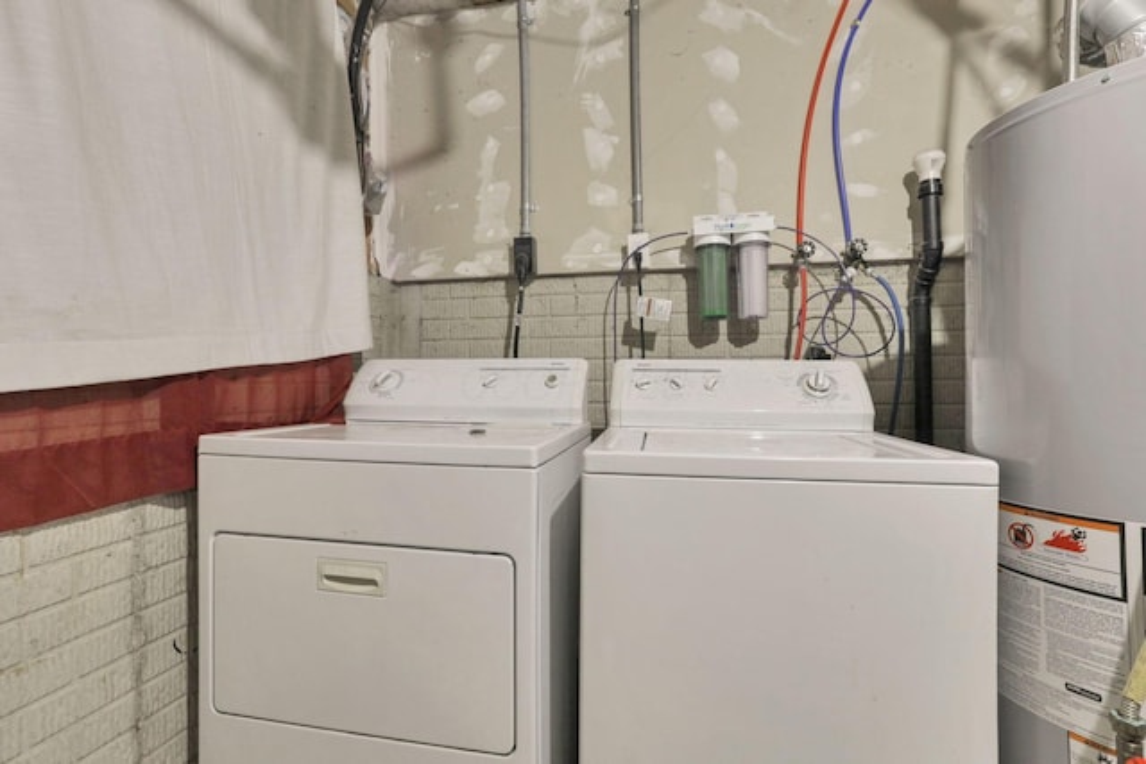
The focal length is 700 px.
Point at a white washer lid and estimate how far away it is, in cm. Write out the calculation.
Pixel: (781, 457)
Endpoints: (588, 449), (996, 467)
Size in pixels = √((996 − 588)² + (467 − 449)²) = 408 px
Real size ≈ 70.3 cm
Depth = focal length × real size / size in pixels = 700 × 70.3 / 408 = 120.6 cm
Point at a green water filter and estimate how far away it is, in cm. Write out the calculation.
Pixel: (713, 276)
Endpoints: (713, 237), (713, 319)
Size in pixels = 319 − 237 = 82 px
Real size ≈ 22.7 cm
Depth = focal length × real size / size in pixels = 700 × 22.7 / 82 = 193.8 cm
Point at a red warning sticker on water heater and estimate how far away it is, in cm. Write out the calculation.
Pixel: (1064, 621)
Endpoints: (1050, 512), (1080, 763)
Size in pixels = √((1080 − 1050)² + (763 − 512)²) = 253 px
Real size ≈ 41.7 cm
Depth = focal length × real size / size in pixels = 700 × 41.7 / 253 = 115.4 cm
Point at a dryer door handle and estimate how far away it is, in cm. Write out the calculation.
Pixel: (353, 577)
Endpoints: (319, 573), (385, 580)
Size in pixels = √((385 − 319)² + (580 − 573)²) = 66 px
Real size ≈ 12.3 cm
Depth = focal length × real size / size in pixels = 700 × 12.3 / 66 = 130.5 cm
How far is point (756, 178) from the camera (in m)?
1.997
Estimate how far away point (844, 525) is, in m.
1.142
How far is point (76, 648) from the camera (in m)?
1.222
